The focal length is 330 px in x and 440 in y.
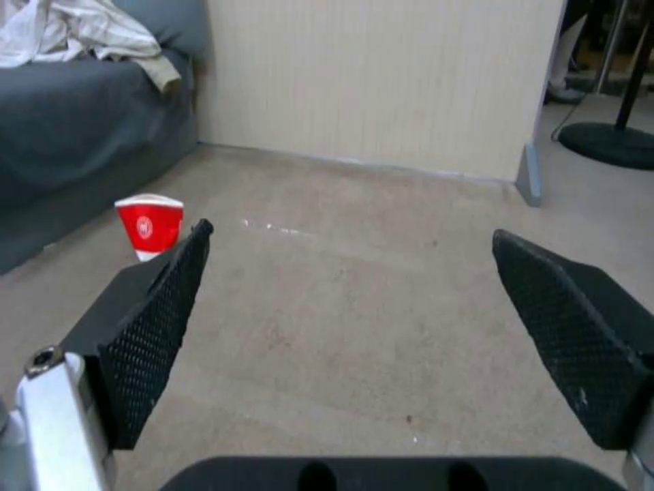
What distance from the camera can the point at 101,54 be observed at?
91.1 cm

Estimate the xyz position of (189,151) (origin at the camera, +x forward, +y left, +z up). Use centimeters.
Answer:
(126.6, 52.9, 26.8)

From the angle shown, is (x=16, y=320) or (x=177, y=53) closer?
(x=16, y=320)

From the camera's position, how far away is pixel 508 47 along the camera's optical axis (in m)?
0.983

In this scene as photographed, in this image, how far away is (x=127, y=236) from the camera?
0.848 meters

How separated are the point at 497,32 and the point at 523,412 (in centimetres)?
84.3

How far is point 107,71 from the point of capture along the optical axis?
0.867 meters

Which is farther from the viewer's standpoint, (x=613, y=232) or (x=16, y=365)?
(x=613, y=232)

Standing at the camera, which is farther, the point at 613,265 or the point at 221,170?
the point at 221,170

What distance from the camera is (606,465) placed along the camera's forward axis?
0.437 metres

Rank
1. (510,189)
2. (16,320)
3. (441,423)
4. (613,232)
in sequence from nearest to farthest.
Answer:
(441,423), (16,320), (613,232), (510,189)

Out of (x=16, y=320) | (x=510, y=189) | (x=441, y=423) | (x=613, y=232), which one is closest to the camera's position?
(x=441, y=423)

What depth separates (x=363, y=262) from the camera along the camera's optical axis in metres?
0.781

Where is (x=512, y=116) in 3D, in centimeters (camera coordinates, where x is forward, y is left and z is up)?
(104.7, -58.5, 30.6)

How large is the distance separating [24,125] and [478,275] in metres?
0.999

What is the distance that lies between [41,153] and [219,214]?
1.300 feet

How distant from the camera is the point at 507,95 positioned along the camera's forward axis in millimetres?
1030

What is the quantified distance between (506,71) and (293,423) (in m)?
0.988

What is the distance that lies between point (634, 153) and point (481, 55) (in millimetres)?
759

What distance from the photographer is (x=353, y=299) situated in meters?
0.687

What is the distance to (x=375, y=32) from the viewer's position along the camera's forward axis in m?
1.049

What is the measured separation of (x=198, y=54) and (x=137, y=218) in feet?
1.931

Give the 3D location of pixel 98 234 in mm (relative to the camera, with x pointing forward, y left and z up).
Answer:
(854, 593, 22)
